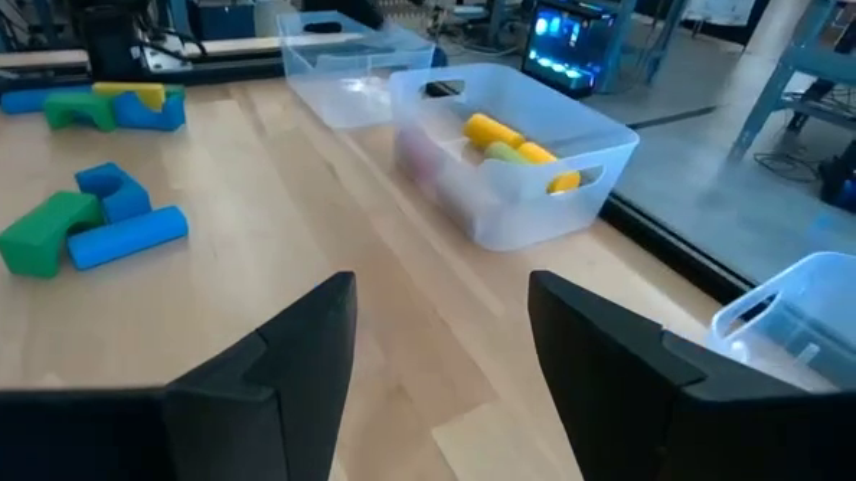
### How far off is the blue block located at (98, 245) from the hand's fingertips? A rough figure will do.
0.30m.

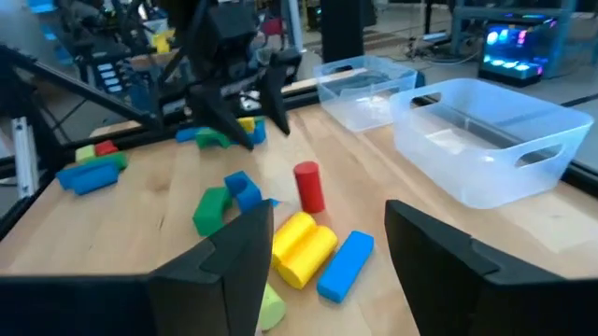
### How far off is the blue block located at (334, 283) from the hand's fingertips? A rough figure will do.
0.18m.

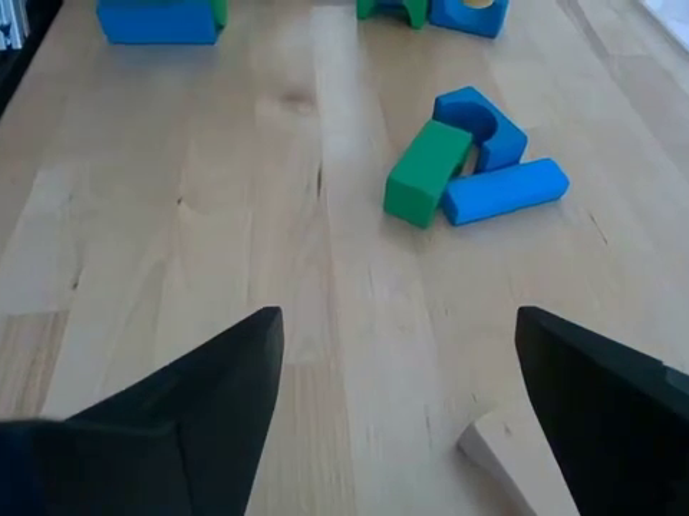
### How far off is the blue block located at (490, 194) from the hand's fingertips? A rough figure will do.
0.19m.

